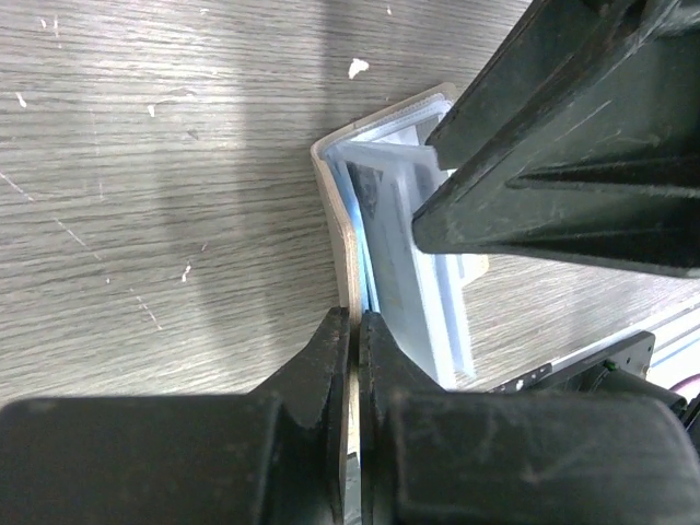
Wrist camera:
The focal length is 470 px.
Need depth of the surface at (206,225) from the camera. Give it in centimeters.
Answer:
about 17.4 cm
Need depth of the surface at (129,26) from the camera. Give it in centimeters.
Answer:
about 14.4 cm
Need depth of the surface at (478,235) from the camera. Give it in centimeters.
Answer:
about 13.7 cm
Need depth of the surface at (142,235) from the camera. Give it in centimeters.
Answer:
about 16.2 cm
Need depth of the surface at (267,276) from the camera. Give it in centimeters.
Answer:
about 19.4 cm
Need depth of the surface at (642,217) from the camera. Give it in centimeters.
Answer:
about 12.3 cm
